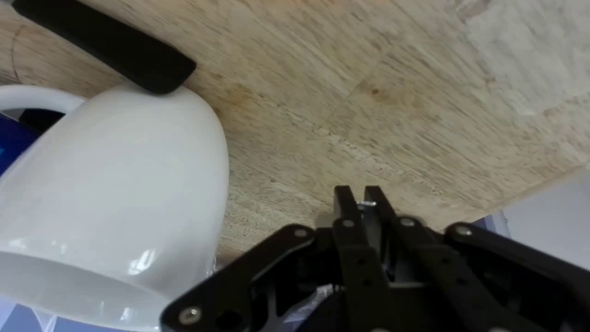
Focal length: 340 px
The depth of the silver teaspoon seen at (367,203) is 0.16m.
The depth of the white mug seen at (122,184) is 0.13m.
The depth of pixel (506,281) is 0.10m.
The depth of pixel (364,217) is 0.15m.
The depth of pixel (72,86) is 0.20m.
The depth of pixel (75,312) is 0.17m.
